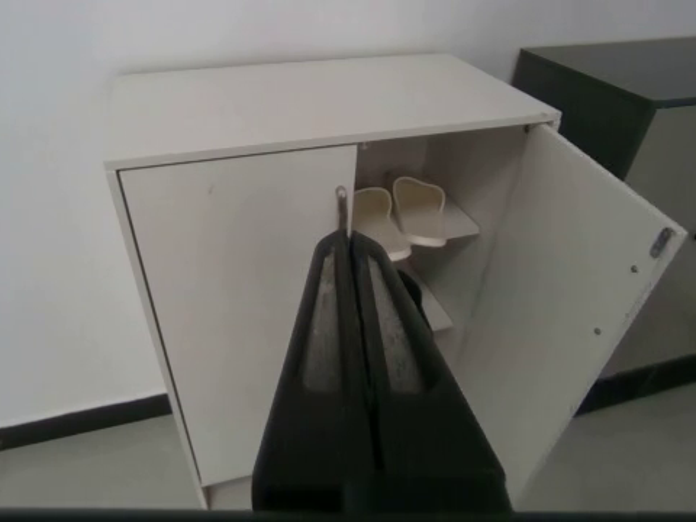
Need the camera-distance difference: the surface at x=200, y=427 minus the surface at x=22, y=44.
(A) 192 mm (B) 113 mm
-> (B)
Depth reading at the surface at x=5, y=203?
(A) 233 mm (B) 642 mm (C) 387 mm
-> (B)
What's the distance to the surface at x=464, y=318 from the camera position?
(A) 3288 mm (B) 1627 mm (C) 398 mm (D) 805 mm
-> (D)
